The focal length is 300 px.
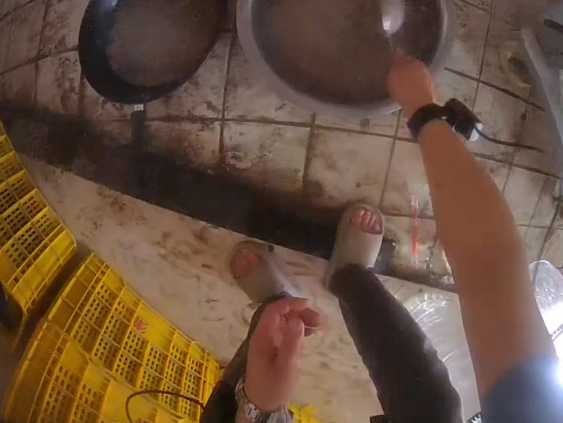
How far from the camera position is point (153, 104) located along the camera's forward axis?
60.8 cm

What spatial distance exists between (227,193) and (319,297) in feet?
1.307

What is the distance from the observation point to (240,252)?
73.2cm

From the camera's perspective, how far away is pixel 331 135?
661 mm

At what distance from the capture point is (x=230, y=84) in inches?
23.96

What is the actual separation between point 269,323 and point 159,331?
2.058ft

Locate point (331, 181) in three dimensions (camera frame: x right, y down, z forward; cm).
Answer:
(11.9, -7.4, 70.5)

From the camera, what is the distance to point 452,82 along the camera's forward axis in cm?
60.9

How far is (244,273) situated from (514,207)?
2.813 ft

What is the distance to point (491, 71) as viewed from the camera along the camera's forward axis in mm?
574

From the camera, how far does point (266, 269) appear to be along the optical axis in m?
0.733

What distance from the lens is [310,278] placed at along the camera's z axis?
794mm

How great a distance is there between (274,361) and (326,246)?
0.490m

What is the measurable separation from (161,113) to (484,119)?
0.819 metres

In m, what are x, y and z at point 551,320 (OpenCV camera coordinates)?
(0.570, 0.239, 0.406)

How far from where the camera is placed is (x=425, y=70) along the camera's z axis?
14.75 inches

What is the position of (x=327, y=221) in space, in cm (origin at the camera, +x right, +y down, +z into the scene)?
(11.5, 2.6, 73.6)

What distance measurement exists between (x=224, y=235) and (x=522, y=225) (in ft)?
3.188
